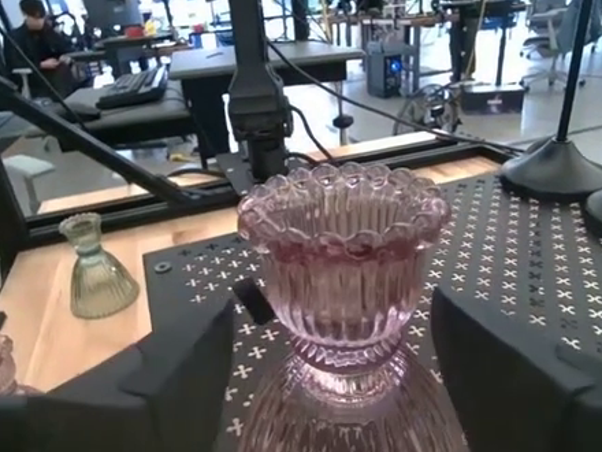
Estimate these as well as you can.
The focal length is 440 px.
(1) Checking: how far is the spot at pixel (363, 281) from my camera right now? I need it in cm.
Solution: 7.9
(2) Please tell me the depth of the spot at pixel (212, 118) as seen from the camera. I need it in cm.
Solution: 103.5
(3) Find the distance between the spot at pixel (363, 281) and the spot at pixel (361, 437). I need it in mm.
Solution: 38
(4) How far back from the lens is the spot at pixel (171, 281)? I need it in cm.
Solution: 23.5
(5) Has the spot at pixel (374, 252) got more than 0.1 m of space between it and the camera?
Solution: No
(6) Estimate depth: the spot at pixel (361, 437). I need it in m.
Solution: 0.093
